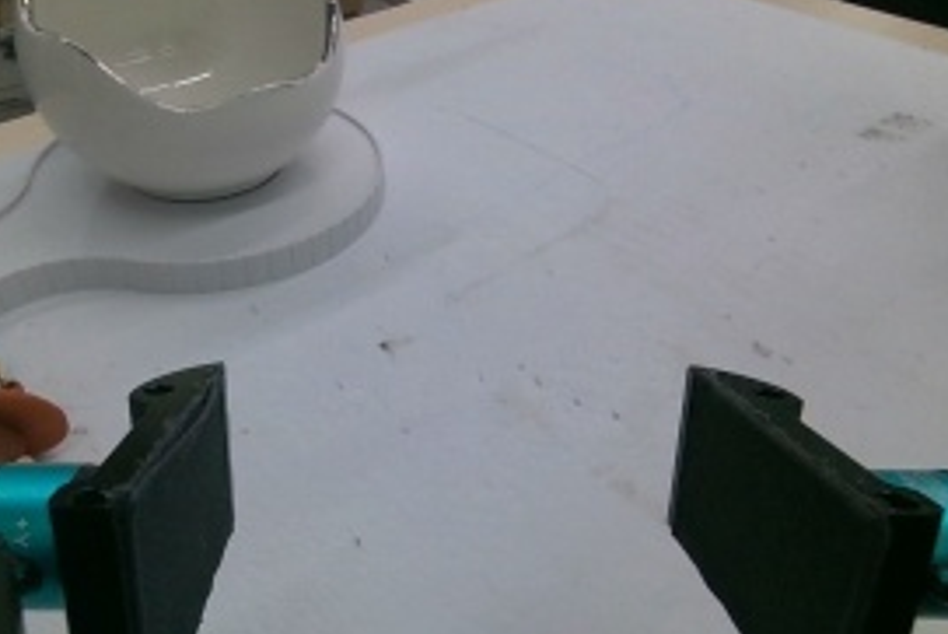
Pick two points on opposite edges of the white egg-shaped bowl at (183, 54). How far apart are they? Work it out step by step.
Physical span ≈ 12.4 cm
Edge pixels: (26, 80), (337, 80)
Span in pixels = 337 - 26 = 311 px
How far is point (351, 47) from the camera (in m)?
0.52
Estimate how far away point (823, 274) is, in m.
0.33
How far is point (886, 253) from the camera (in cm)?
34.6
